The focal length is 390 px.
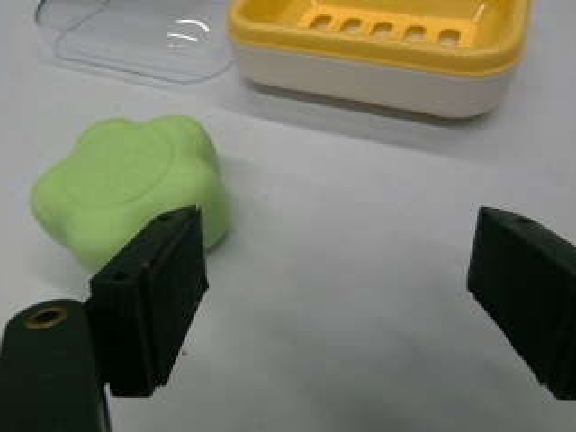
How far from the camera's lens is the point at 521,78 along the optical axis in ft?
0.606

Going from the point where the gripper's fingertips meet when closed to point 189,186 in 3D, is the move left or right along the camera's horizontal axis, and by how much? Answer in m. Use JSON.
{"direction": "left", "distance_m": 0.044}

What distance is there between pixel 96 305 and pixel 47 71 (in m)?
0.232

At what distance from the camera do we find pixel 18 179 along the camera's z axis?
7.35 inches

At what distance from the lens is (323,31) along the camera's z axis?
0.161 metres

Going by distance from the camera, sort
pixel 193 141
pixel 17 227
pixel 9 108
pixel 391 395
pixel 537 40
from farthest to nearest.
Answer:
pixel 9 108
pixel 537 40
pixel 17 227
pixel 193 141
pixel 391 395

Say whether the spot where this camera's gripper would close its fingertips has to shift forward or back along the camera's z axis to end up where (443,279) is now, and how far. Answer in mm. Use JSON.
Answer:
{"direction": "forward", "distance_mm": 18}

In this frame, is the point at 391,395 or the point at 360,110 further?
the point at 360,110

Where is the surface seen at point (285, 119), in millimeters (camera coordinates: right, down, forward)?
(-1, -46, 187)

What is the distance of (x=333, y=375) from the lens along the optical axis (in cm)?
11.7

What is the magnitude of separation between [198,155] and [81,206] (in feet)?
0.132

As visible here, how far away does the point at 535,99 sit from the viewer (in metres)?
0.175

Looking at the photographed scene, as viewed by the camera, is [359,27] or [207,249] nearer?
[207,249]

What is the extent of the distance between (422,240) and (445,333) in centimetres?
3.4

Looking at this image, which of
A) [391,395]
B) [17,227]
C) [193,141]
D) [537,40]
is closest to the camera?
[391,395]

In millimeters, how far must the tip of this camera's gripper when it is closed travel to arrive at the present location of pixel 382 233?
38

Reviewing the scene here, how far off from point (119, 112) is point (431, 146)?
15.7 cm

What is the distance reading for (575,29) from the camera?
0.663 ft

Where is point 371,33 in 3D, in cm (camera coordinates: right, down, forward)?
(4.5, -9.8, 20.8)

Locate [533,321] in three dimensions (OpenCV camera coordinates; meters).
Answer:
(0.048, 0.021, 0.075)

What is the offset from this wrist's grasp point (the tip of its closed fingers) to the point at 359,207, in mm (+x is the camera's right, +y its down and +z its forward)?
(14, -10, 39)

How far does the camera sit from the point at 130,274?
0.068 m

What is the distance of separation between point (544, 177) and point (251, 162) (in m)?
0.120

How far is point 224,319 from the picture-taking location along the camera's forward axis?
0.432 ft

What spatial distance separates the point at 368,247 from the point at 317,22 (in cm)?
14.7

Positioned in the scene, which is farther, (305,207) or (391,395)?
(305,207)

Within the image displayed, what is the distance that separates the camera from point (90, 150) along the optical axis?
0.138 meters
